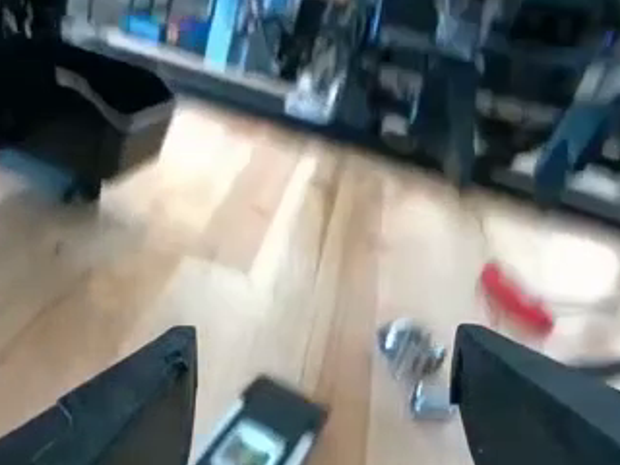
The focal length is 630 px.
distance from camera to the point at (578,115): 379 millimetres
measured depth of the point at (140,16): 2499 millimetres
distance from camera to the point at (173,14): 2437 millimetres
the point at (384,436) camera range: 313 millimetres
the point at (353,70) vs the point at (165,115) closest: the point at (165,115)
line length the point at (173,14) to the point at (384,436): 2397 millimetres
